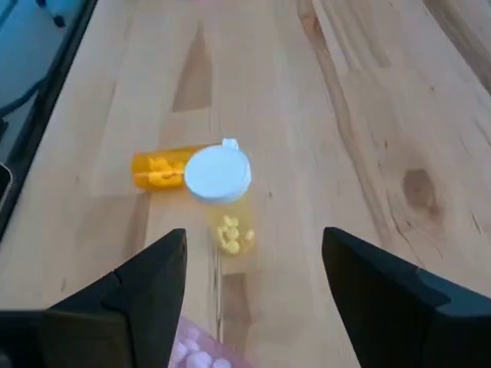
Checking alignment with the bottle @ [218, 169]: does the arm go left or right?
Left.

tcp to the bottle @ [218, 169] along the approach axis, how far
(Unit: meters) Roughly is fine.
0.03 meters.

